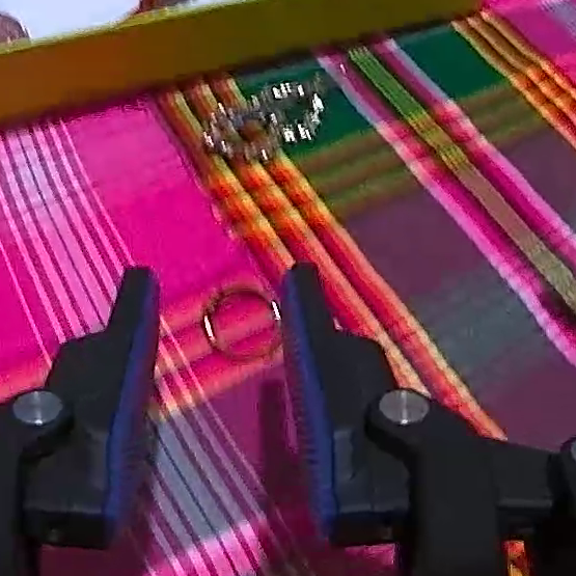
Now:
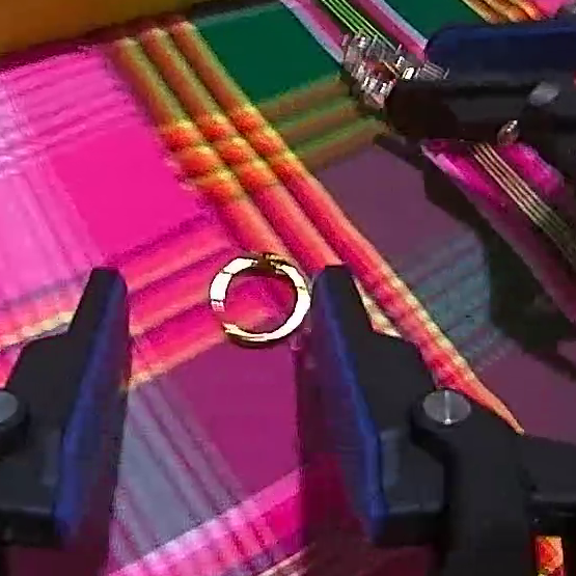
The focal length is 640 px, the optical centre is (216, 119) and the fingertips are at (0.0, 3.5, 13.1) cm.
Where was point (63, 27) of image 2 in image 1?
[119, 83]
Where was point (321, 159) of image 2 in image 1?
[350, 210]
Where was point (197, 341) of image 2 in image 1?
[233, 372]
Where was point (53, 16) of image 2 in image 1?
[111, 74]
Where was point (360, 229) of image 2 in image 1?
[382, 275]
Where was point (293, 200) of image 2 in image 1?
[323, 248]
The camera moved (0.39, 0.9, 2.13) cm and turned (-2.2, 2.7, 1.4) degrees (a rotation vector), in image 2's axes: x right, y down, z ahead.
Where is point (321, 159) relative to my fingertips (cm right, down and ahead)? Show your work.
Same point in image 1: (350, 210)
Lens distortion: too large to triangulate
Depth by eye ≈ 17.7 cm
Right of the camera = (x - centre x) · depth / focal length = (321 - 216) · 17.7 / 640 = 2.9 cm
Down from the camera = (y - centre y) · depth / focal length = (159 - 119) · 17.7 / 640 = 1.1 cm
From the fingertips = (right, down, depth) - fingertips = (2.9, 1.1, 17.7) - (0.0, 3.5, 13.1) = (2.9, -2.4, 4.6) cm
Between the fingers? no
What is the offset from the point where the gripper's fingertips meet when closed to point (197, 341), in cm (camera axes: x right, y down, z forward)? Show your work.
Same point in image 1: (233, 372)
Lens distortion: too large to triangulate
Depth by eye ≈ 13.6 cm
Right of the camera ≈ -0.4 cm
Down from the camera ≈ 4.9 cm
From the fingertips = (right, down, depth) - fingertips = (-0.4, 4.9, 13.6) - (0.0, 3.5, 13.1) = (-0.4, 1.4, 0.5) cm
Between the fingers? maybe
